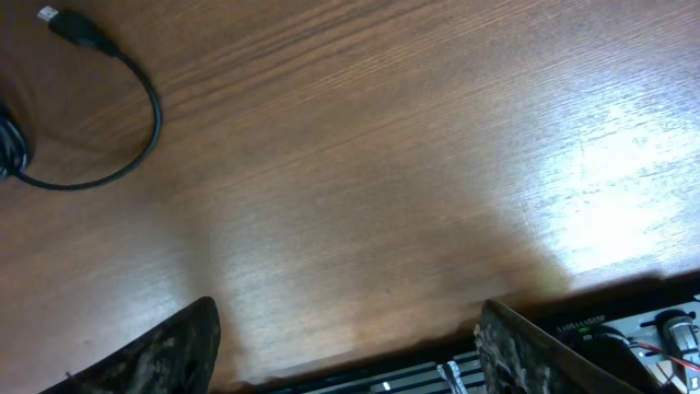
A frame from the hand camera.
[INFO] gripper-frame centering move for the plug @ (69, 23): Left 21.6 cm, up 7.9 cm.
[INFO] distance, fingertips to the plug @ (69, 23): 32.5 cm.
